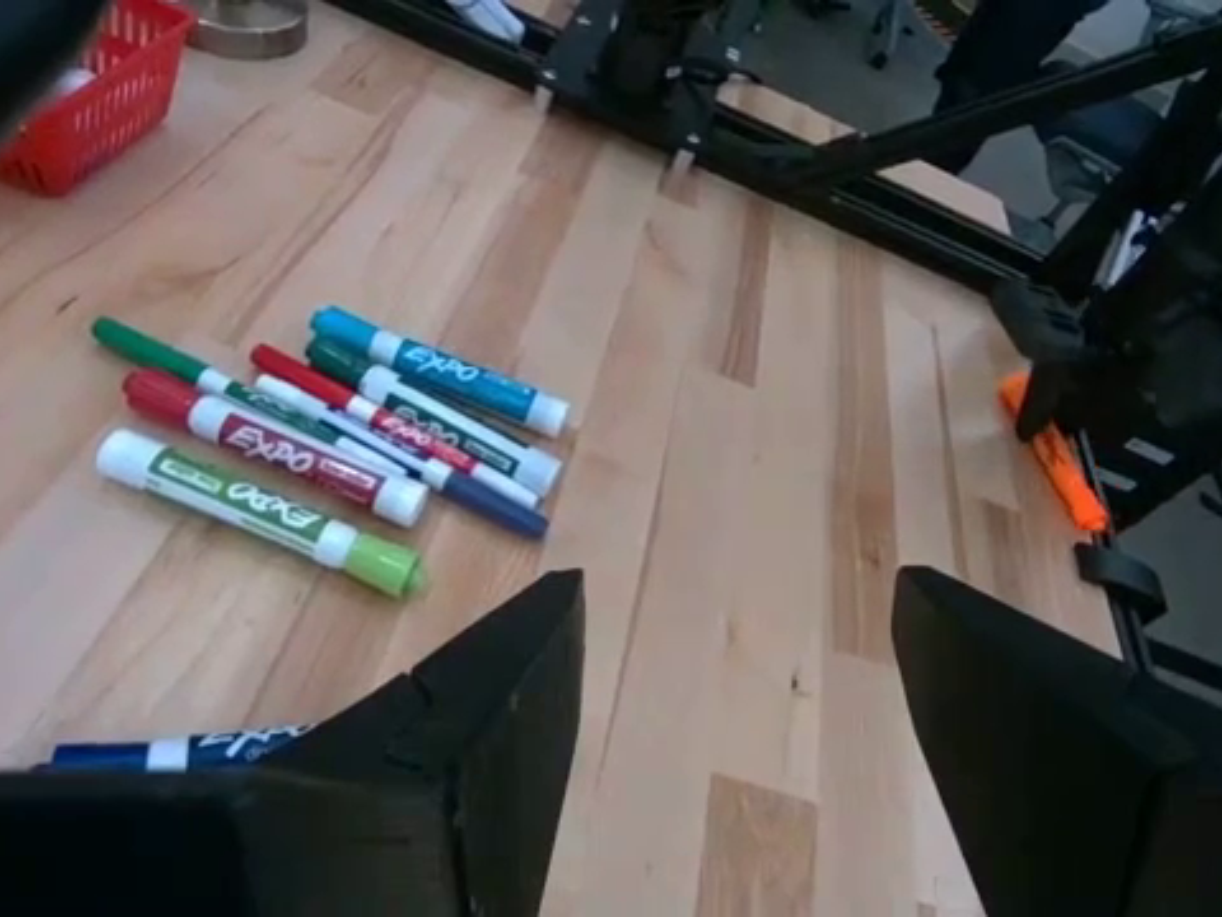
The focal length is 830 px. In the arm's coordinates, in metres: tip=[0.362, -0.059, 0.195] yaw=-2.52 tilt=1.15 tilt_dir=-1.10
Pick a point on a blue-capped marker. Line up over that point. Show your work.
Blue-capped marker: at (444, 378)
Going straight down, the gripper lands: below the picture
Offset right in the picture ~ -0.060 m
Offset up in the picture ~ 0.227 m
Picture right, in the arm's axes = (cos(yaw), sin(yaw)) = (cos(-2.52), sin(-2.52)) = (-0.813, -0.582)
Picture up, in the arm's axes = (-sin(yaw), cos(yaw)) = (0.582, -0.813)
Move = offset right * picture right + offset up * picture up = -0.060 * (-0.813, -0.582) + 0.227 * (0.582, -0.813) = (0.181, -0.150) m
Goal = tip + move = (0.362, -0.059) + (0.181, -0.150) = (0.543, -0.209) m
Distance to move = sqrt(0.181**2 + (-0.150)**2) = 0.235 m
Lined up before moving (within 0.02 m)? 0.235 >= 0.02, so no
